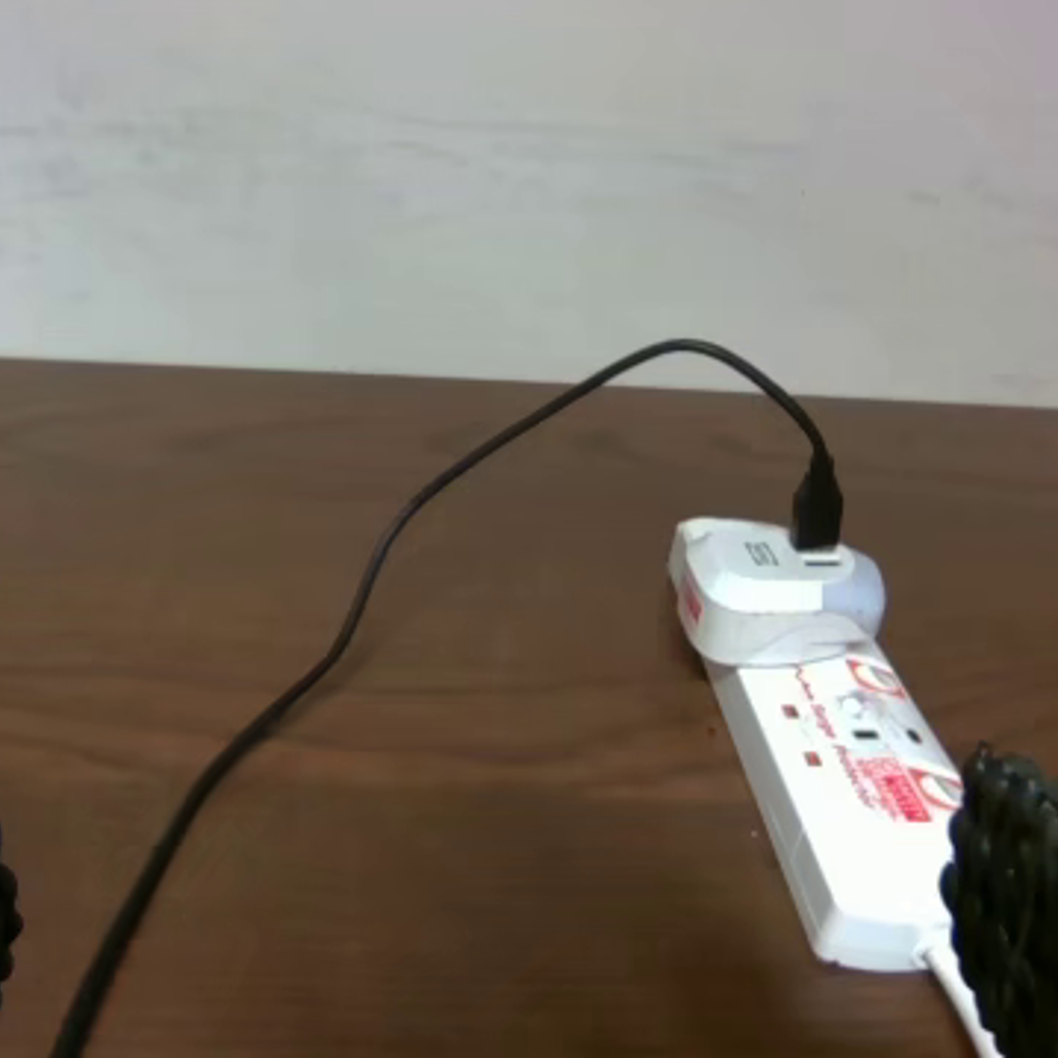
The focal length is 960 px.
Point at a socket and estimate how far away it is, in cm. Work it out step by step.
Pixel: (859, 791)
Edge pixels: (808, 664), (925, 963)
Size in pixels = sqrt((925 - 808)^2 + (963 - 664)^2) = 321 px
True size ≈ 10.6 cm
Distance from the camera = focal length * true size / size in pixels = 960 * 10.6 / 321 = 31.7 cm
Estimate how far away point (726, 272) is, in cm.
58.6
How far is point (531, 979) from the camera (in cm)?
26.2
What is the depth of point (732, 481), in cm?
51.9
